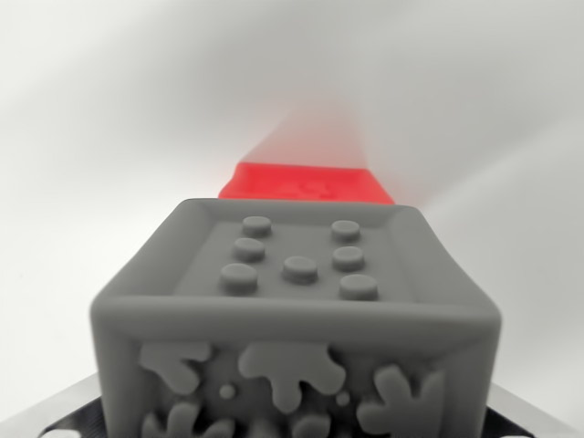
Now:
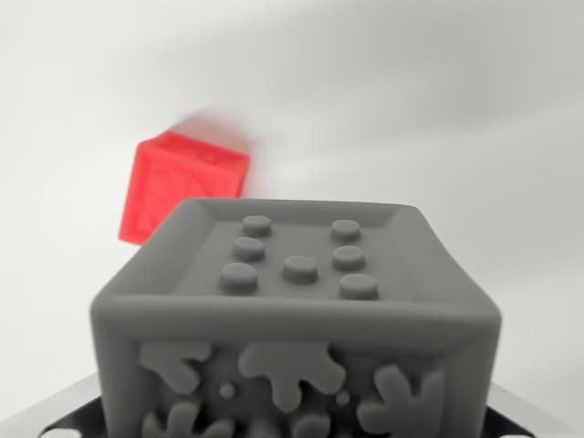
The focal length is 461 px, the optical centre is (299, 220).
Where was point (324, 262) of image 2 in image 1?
moved
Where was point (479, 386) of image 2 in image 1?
on the gripper
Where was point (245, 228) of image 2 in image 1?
moved
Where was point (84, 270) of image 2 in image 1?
hidden
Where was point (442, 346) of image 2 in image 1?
on the gripper
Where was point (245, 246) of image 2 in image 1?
moved
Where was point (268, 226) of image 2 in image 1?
moved
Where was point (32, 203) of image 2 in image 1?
[77, 309]
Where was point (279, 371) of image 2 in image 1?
moved
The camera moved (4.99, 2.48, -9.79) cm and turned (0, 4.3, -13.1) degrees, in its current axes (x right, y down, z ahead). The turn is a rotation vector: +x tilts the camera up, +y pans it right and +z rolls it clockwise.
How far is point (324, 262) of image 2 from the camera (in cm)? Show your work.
Match in image 1: it moved, so can't triangulate
Depth by eye ≈ 8.6 cm
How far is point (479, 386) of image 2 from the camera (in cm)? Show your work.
Match in image 1: it moves with the camera, so can't triangulate
Depth by eye ≈ 7.3 cm
